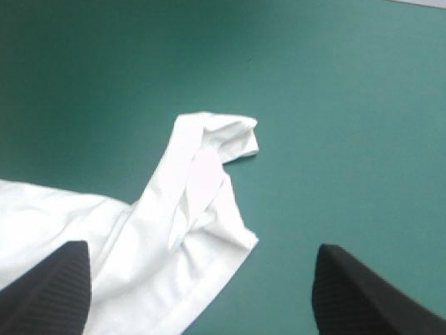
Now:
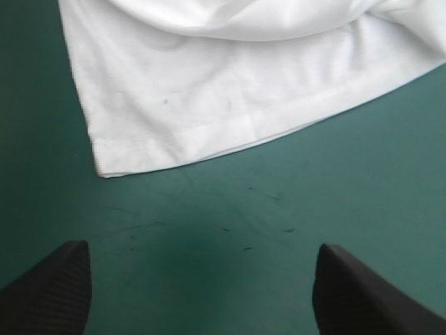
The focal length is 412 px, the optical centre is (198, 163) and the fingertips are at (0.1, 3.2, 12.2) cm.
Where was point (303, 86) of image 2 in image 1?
[161, 308]
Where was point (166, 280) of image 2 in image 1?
out of view
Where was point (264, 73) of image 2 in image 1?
[129, 310]
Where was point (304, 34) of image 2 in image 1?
[144, 277]
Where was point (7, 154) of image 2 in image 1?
out of view
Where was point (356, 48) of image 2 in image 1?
[190, 262]
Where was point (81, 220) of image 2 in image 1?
out of view
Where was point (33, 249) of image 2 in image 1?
out of view
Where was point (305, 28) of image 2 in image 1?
[142, 274]
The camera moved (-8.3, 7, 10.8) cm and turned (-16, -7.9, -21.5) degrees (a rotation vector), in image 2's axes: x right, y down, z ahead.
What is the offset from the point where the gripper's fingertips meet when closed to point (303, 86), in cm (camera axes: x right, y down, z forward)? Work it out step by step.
In image 1: (161, 308)
Lens distortion: small
Without the rotation = (161, 308) rotated by (16, 7.9, 21.5) degrees = (191, 177)
Parallax in x = 191 − 303 = -112 px
Pixels from centre = 191 − 198 = -7 px
Depth = (focal length × move right − pixels from centre × move ahead) ÷ parallax = (412 × (-8.3) − (-7) × 10.8) ÷ (-112) = (-3419.6 − (-75.6)) ÷ (-112) = -3344 ÷ (-112) = 29.9 cm
Right of the camera = (x − centre x) × depth ÷ focal length = (303 − 198) × 29.9 ÷ 412 = 7.6 cm
Down from the camera = (y − centre y) × depth ÷ focal length = (86 − 163) × 29.9 ÷ 412 = -5.6 cm
Offset = (right, down, depth) − fingertips = (7.6, -5.6, 29.9) − (0.1, 3.2, 12.2) = (7.5, -8.8, 17.7) cm
Between the fingers? no
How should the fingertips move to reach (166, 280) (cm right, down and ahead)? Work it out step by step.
In image 1: out of view, so can't triangulate
Depth ≈ 27.9 cm
Right of the camera = (x − centre x) × depth ÷ focal length = (166 − 198) × 27.9 ÷ 412 = -2.2 cm
Down from the camera = (y − centre y) × depth ÷ focal length = (280 − 163) × 27.9 ÷ 412 = 7.9 cm
Offset = (right, down, depth) − fingertips = (-2.2, 7.9, 27.9) − (0.1, 3.2, 12.2) = (-2.3, 4.7, 15.7) cm
Between the fingers? no
